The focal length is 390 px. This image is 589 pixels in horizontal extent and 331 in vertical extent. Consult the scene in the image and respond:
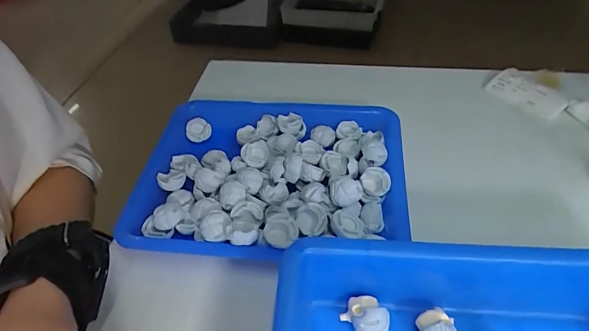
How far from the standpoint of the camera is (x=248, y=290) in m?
0.267

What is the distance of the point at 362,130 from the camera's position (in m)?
0.364

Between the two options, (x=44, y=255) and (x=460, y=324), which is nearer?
(x=44, y=255)

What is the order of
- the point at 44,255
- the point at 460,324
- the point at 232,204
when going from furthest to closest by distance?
the point at 232,204 > the point at 460,324 > the point at 44,255

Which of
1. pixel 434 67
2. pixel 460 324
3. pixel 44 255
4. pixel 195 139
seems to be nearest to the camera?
pixel 44 255

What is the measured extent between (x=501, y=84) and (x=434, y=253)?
0.290 meters

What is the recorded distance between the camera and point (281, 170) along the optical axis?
0.308 metres

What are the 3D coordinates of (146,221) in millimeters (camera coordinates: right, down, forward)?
(-115, 44, 300)

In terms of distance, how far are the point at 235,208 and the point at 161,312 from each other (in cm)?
8.7

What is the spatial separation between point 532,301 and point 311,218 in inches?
6.00

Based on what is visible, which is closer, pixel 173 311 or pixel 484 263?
pixel 484 263

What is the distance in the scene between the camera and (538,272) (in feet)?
0.740

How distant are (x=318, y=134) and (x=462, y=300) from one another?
183 mm

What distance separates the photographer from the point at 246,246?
0.271 meters

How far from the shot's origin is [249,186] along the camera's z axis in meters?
0.312

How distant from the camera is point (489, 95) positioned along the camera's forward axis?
0.452 m

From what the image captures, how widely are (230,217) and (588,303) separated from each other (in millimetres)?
241

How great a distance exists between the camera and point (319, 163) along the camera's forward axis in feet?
1.076

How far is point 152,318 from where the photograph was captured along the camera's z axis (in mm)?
260

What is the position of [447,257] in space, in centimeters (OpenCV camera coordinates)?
(8.8, 5.3, 22.4)

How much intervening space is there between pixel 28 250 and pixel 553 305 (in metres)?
0.321

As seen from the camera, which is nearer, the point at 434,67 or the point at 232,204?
the point at 232,204

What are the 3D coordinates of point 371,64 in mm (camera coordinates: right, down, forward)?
(93, -122, 465)
